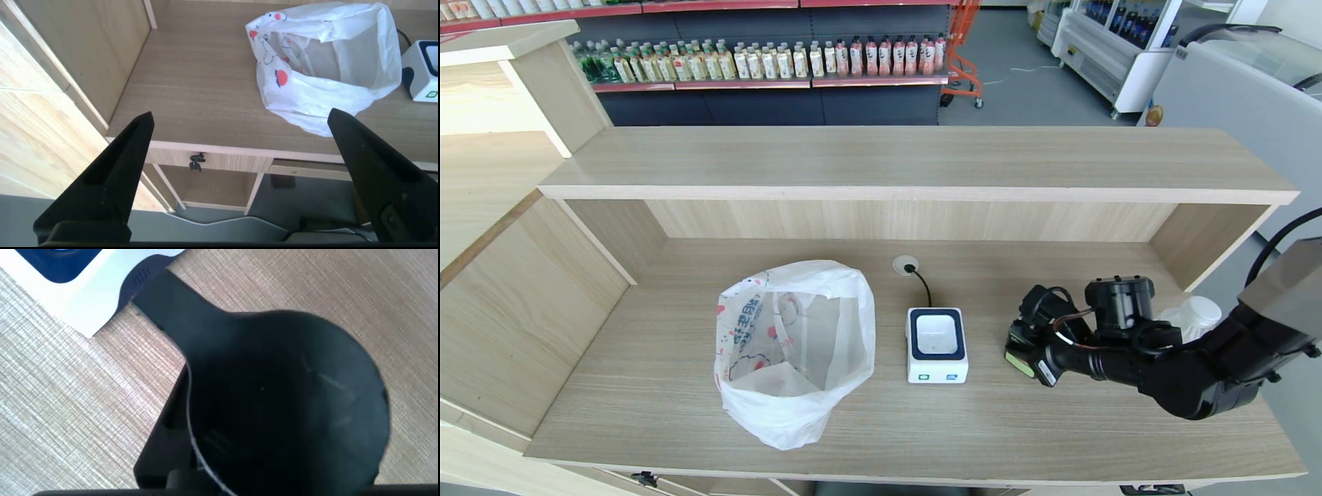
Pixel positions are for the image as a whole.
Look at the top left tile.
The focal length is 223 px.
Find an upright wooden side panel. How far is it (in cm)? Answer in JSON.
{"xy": [89, 47], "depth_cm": 35.1}
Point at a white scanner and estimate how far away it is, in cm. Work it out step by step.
Position in the image: (420, 84)
Edge pixels: (420, 40), (420, 101)
Size in pixels = 101 - 40 = 61 px
Real size: about 12.4 cm
Depth = focal length * real size / size in pixels = 223 * 12.4 / 61 = 45.3 cm
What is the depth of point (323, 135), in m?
0.394
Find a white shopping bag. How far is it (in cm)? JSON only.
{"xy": [328, 65], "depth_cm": 49.6}
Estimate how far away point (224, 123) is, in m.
0.422
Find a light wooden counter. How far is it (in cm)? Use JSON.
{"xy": [198, 89], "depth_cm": 46.6}
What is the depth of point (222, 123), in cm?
42.1
